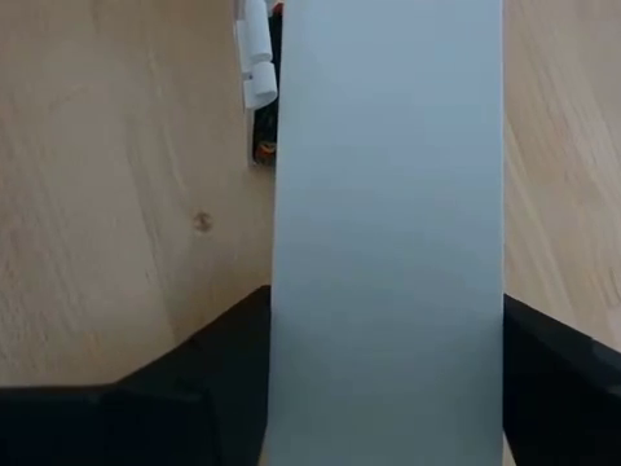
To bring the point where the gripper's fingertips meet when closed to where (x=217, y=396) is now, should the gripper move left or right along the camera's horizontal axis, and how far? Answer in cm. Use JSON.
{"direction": "left", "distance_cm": 3.0}

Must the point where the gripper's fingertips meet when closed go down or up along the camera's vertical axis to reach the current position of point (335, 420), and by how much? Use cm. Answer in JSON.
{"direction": "down", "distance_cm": 1.9}

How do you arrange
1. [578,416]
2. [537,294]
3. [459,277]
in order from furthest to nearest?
[537,294]
[459,277]
[578,416]

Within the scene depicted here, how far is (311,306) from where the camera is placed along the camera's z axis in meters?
0.087

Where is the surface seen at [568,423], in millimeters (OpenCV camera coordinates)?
(42, 31, 65)

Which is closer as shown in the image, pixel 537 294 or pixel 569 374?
pixel 569 374

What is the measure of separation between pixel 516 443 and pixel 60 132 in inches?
5.48

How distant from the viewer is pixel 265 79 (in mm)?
114

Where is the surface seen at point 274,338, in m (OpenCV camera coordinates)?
(-0.007, 0.022, 0.087)

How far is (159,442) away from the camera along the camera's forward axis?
0.048m

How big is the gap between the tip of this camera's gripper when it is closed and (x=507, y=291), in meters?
0.062

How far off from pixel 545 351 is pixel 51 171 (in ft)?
0.424

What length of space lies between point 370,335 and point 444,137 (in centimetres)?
4.4

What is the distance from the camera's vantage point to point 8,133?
0.120 metres

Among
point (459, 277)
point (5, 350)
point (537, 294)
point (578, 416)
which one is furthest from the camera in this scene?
point (537, 294)

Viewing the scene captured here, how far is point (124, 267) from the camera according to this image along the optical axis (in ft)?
0.392

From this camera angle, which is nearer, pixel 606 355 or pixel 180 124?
pixel 606 355

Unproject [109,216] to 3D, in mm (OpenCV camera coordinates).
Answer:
(-56, -5, 121)

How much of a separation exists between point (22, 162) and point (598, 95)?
208 millimetres

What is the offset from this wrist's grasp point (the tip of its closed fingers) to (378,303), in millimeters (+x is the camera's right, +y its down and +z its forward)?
(-3, -5, -23)

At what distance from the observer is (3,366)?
0.360ft

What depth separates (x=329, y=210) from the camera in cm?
8.8

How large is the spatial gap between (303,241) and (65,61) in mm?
96

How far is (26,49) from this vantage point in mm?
125

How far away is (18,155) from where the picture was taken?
0.120 metres

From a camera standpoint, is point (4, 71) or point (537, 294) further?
point (537, 294)
